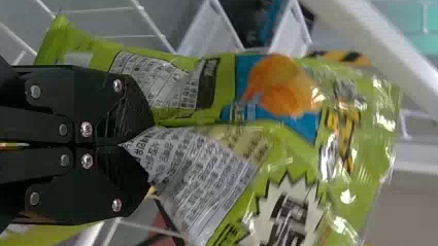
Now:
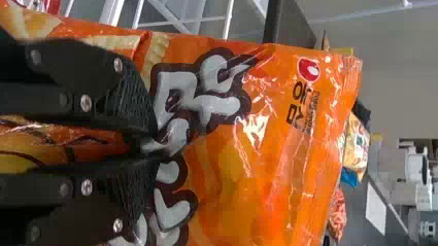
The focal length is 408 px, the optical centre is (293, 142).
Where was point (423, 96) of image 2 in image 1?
[415, 220]
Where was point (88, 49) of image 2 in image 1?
moved
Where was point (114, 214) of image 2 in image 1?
on the gripper
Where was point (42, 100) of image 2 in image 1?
on the gripper
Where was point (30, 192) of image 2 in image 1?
on the gripper
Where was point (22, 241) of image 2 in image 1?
on the gripper
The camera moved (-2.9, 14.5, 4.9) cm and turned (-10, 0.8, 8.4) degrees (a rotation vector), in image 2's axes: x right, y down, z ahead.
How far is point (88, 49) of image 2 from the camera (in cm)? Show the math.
Same point in image 1: it moved, so can't triangulate
Depth by eye ≈ 13.0 cm
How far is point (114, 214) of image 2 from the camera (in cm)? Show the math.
Same point in image 1: it moves with the camera, so can't triangulate
Depth by eye ≈ 14.4 cm
